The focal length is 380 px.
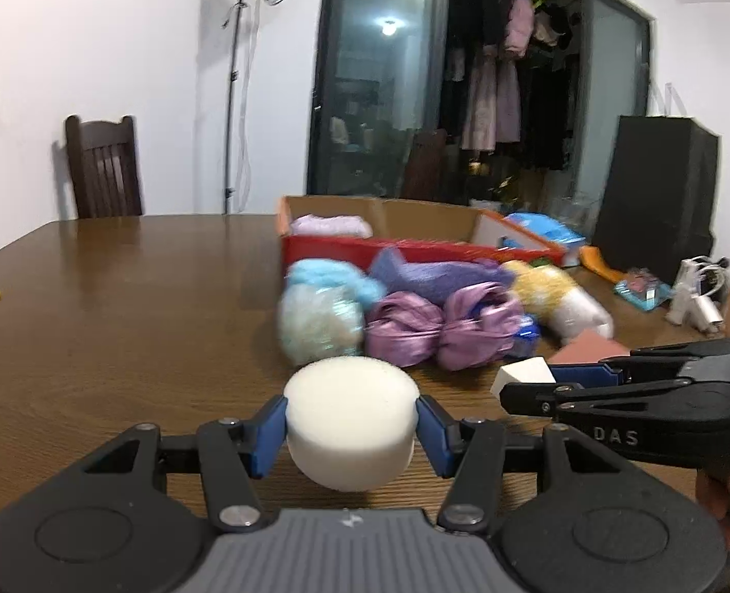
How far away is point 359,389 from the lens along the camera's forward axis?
0.14 m

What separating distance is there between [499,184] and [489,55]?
4.468ft

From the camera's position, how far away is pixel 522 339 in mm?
303

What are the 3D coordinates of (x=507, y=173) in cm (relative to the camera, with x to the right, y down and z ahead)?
(143.4, -123.9, 354.2)

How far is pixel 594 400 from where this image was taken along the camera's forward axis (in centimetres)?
14.2

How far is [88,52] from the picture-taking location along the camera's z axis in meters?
0.62

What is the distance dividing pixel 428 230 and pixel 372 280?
0.31m

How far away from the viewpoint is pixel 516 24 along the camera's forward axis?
2.03 m

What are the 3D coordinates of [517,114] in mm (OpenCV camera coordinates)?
(1294, -1546, 2814)

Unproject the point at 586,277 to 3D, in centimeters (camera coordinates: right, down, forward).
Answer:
(37.3, -3.5, 57.0)

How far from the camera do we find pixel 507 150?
3202mm

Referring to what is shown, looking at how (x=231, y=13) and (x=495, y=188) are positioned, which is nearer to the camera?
(x=231, y=13)

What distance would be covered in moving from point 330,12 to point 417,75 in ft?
1.96

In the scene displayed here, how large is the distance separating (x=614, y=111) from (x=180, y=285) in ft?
9.14

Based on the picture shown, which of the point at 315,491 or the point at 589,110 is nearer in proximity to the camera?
the point at 315,491

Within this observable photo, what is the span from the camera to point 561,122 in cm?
298.1

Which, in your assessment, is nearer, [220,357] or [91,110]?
[220,357]

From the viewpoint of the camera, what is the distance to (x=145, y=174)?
3.836 feet

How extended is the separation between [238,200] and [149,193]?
24.61 inches

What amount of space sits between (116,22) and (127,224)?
70.2cm

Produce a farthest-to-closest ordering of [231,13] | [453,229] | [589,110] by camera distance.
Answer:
[589,110], [231,13], [453,229]

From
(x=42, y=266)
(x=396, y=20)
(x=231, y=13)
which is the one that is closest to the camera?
(x=42, y=266)

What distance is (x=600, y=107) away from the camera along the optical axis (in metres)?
1.96
